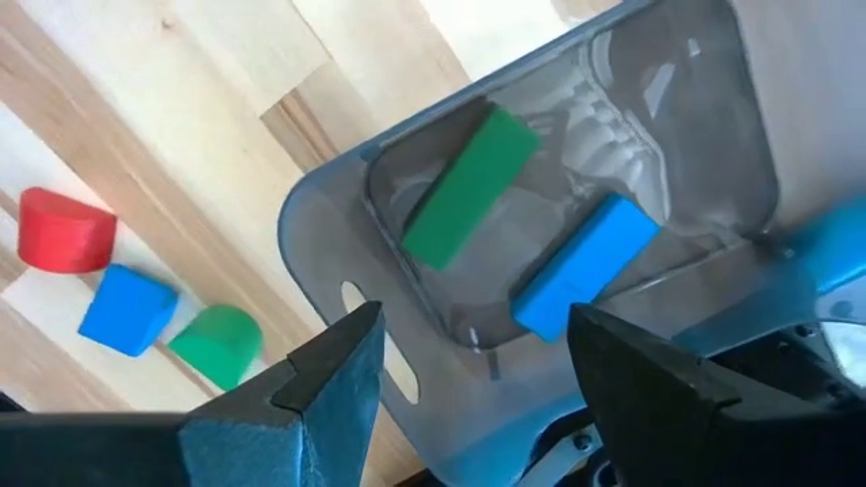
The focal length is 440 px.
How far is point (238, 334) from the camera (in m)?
0.221
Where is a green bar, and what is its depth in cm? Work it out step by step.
Pixel: (466, 188)
Opposite edges: (414, 259), (520, 122)
Apparent span = √((520 − 414)² + (259 − 122)²) = 173 px
Physical span ≈ 7.7 cm
Distance = focal length × physical span ÷ apparent span = 440 × 7.7 ÷ 173 = 19.6 cm
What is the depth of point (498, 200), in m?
0.209
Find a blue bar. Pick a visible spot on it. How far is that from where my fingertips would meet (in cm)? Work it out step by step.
Where the fingertips would meet: pixel (481, 321), depth ≈ 10.9 cm
Blue bar: pixel (582, 268), depth ≈ 20.2 cm
Forward = object depth − fingertip depth = 20.2 − 10.9 = 9.3 cm
Right of the fingertips ≈ 5.6 cm
Down from the fingertips ≈ -0.8 cm
Total distance = √(forward² + right² + down²) = √(9.3² + 5.6² + (-0.8)²) = 10.9 cm
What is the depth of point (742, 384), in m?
0.064
